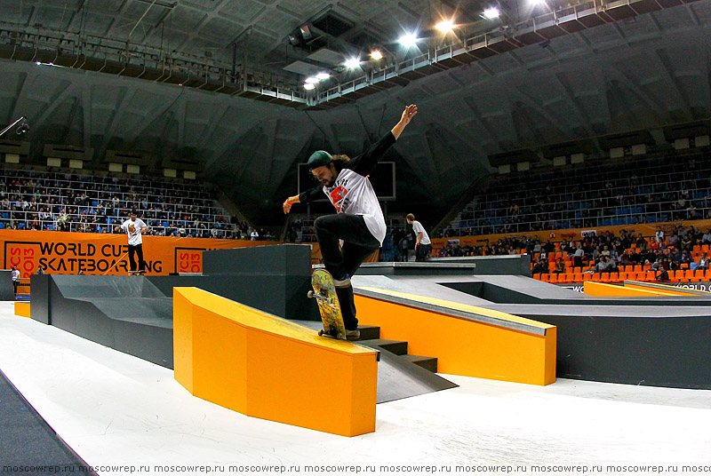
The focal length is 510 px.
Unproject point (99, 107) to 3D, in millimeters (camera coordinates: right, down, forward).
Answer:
(-11056, -5672, 22141)

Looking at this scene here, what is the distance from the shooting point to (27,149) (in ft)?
74.5

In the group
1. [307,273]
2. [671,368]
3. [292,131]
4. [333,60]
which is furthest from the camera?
[292,131]

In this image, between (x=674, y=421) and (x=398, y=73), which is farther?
(x=398, y=73)

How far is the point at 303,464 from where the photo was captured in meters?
2.42

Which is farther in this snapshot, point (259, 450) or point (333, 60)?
point (333, 60)

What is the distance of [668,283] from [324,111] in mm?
15987

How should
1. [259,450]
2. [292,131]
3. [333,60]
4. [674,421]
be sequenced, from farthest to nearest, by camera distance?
[292,131] → [333,60] → [674,421] → [259,450]

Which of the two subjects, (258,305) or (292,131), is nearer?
(258,305)

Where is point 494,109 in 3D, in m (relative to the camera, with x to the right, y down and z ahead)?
(6.15, -5.67, 22.61)

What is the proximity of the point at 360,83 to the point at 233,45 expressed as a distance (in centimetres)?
544

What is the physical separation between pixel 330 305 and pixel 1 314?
30.8 feet

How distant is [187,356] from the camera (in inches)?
164

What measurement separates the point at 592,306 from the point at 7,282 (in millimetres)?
14874

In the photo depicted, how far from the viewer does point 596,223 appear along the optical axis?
68.2 feet

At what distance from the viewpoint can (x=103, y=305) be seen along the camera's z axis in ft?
22.4

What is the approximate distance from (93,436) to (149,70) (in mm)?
18290

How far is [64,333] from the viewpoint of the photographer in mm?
7543

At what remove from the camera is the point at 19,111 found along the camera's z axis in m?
21.3

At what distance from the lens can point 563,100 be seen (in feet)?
69.8

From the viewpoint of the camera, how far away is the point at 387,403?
3.75m

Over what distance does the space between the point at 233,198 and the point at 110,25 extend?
10.8 m

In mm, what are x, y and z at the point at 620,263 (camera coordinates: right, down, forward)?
(8716, 832, 16812)
